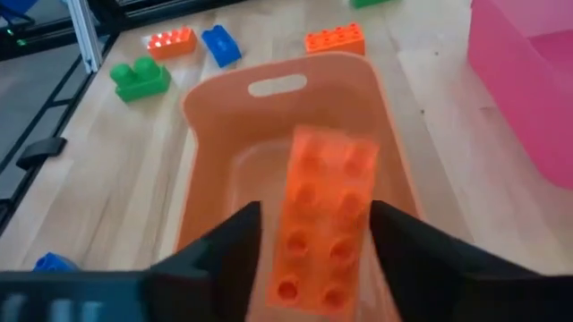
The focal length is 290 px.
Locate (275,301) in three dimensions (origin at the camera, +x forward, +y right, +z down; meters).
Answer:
(0.098, -0.004, 0.047)

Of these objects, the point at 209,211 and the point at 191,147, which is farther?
the point at 191,147

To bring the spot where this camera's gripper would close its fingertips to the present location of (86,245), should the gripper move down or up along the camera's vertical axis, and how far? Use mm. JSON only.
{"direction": "down", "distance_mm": 55}

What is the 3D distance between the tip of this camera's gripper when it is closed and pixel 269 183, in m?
0.139

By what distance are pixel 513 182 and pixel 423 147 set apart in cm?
6.5

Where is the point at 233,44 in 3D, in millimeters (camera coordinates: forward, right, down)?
(365, -69, -150)

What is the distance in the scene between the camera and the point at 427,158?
23.2cm

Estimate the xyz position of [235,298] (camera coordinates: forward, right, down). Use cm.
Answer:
(7.2, -1.3, 3.4)

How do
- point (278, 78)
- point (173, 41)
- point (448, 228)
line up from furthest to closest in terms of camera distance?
point (173, 41) > point (278, 78) > point (448, 228)

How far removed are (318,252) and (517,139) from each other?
216 mm

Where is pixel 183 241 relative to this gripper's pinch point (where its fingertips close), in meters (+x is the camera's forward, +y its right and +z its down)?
(0.074, -0.076, 0.032)

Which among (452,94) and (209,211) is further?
(452,94)

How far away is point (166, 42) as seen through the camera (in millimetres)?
402

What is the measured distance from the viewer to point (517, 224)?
0.622 feet

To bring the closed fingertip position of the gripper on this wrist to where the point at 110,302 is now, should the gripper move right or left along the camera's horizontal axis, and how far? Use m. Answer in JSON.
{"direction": "left", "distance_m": 0.032}

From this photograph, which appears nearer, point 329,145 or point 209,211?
point 329,145

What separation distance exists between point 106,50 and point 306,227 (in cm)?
51.9

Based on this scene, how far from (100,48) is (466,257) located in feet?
1.854

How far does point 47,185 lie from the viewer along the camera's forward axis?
12.27 inches

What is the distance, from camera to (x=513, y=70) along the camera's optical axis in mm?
210

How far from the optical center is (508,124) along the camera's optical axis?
233 millimetres

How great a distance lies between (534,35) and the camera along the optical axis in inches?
10.90

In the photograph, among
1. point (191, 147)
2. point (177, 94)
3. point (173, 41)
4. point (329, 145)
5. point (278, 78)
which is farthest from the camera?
point (173, 41)

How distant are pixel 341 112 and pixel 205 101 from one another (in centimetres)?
10.8

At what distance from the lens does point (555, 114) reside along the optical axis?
0.176 m

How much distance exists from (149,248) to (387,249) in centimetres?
21.3

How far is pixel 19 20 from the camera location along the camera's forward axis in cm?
53.8
